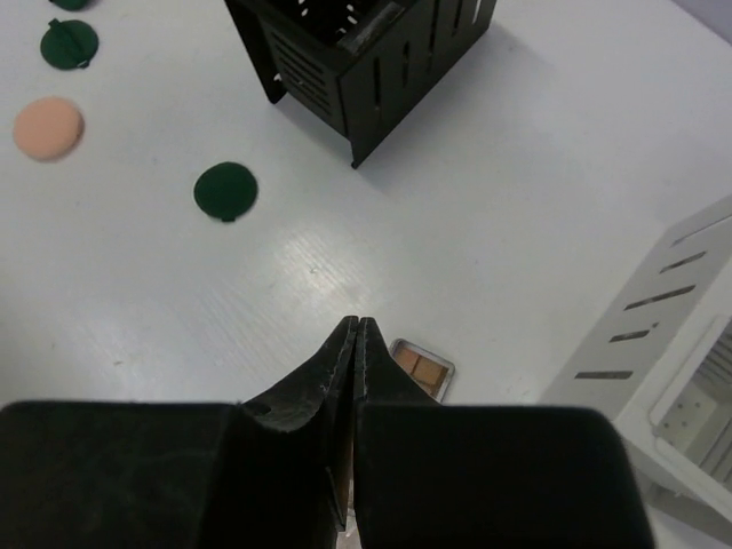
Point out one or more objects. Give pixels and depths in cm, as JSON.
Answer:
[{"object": "small brown palette", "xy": [421, 365], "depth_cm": 33.9}, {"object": "white grid-sided organizer", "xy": [674, 343], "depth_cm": 22.6}]

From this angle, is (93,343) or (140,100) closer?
(93,343)

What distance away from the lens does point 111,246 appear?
384 mm

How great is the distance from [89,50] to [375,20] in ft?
1.04

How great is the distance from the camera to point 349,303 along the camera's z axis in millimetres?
366

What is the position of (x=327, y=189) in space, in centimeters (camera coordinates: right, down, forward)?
(-4.2, -7.1, 38.9)

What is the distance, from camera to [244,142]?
40.2 centimetres

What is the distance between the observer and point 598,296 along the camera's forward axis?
360 millimetres

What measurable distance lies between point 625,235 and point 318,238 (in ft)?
0.84

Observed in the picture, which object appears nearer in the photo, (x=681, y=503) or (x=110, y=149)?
(x=681, y=503)

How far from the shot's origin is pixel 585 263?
1.202 ft

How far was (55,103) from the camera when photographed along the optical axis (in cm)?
41.4

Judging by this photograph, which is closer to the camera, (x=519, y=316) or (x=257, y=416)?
(x=257, y=416)

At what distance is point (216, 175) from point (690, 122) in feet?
1.37

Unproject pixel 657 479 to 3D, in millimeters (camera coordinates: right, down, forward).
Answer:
(188, 139, 296)

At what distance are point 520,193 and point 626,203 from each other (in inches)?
3.49

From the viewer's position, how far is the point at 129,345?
36.5 centimetres

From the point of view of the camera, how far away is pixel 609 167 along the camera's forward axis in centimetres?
38.4
